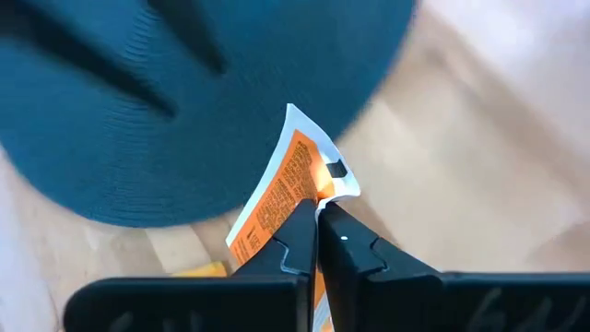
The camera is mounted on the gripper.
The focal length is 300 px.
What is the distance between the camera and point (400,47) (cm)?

Approximately 18.0 cm.

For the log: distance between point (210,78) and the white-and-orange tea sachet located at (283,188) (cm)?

Approximately 12.0 cm.

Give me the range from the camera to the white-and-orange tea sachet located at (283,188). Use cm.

Approximately 12.4 cm.

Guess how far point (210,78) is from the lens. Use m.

Approximately 0.207 m.

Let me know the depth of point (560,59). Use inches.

Approximately 6.2 in.

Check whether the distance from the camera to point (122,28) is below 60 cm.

Yes.

